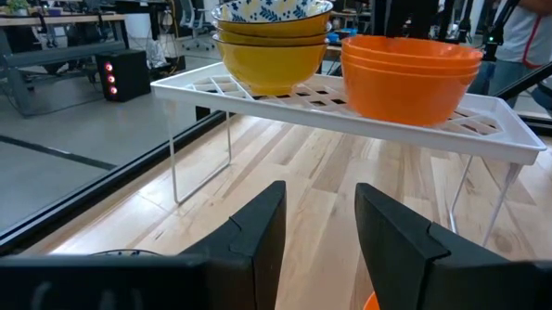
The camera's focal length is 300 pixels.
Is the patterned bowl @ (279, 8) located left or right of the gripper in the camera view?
Left
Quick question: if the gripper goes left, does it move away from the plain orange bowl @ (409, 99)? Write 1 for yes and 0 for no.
1
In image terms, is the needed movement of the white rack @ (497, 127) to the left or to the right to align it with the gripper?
Left
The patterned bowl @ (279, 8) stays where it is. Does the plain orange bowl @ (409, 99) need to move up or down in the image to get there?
Up
